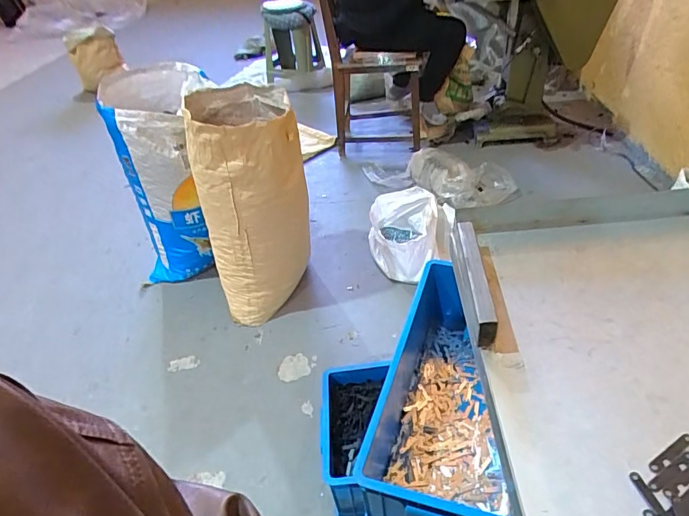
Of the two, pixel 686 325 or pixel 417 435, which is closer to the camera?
pixel 686 325

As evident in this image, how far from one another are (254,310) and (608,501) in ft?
4.513

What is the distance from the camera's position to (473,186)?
2.203 m

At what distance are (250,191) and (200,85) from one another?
0.560 meters

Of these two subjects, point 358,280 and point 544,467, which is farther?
point 358,280

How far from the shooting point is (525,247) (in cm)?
59.4

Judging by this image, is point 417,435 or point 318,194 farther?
point 318,194

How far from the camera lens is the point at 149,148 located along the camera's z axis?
1.499 metres

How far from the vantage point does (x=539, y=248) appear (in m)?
0.590

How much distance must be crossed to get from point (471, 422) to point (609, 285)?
24.79 inches

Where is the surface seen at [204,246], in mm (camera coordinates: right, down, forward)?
(-525, -44, 1821)

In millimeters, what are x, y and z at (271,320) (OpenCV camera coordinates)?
(-251, 221, 1661)

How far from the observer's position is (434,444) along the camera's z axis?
101.2 cm

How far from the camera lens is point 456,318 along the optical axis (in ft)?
4.119

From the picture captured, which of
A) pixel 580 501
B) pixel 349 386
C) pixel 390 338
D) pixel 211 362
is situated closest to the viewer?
pixel 580 501

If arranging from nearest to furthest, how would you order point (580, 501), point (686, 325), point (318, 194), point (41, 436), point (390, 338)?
point (41, 436), point (580, 501), point (686, 325), point (390, 338), point (318, 194)

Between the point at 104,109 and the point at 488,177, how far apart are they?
160.5 cm

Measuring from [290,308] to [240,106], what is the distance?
718 mm

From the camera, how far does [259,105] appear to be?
1.570m

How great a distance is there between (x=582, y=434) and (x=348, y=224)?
1.782m

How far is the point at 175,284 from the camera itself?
1.915m

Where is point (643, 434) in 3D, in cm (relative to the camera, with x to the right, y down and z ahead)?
(25.6, 15.2, 37.5)

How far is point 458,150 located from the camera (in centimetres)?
281.6
